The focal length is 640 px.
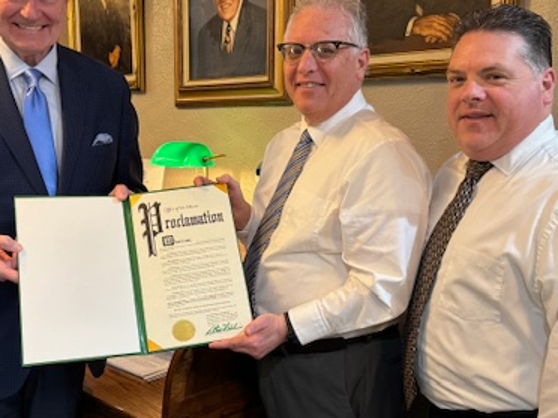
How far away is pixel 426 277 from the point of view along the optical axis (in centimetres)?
135

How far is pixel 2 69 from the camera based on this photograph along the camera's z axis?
136cm

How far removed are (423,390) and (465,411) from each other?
11 centimetres

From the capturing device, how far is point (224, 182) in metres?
1.59

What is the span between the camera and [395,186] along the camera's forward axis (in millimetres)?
1399

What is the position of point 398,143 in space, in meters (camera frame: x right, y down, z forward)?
(0.27, -0.15, 1.46)

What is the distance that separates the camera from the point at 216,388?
5.48 ft

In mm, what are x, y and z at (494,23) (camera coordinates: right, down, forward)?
(400, -346, 1222)

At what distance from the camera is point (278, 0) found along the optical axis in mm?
2217

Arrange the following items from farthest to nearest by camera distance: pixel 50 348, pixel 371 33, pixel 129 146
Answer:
pixel 371 33, pixel 129 146, pixel 50 348

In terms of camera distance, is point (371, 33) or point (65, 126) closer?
point (65, 126)

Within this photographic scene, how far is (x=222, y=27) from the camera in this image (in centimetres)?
242

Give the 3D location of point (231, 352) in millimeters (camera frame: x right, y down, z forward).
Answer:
(-126, 382, 1675)

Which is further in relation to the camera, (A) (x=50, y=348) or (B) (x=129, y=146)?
(B) (x=129, y=146)

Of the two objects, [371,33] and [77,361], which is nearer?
[77,361]

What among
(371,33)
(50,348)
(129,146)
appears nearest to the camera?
(50,348)

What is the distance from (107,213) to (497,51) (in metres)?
0.85

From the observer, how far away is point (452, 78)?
4.22ft

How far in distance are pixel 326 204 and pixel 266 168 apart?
355 millimetres

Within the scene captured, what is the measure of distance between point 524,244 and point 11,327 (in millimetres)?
1055

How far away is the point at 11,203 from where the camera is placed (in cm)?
133

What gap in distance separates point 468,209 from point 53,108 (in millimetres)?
929

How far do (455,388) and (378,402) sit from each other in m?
0.29
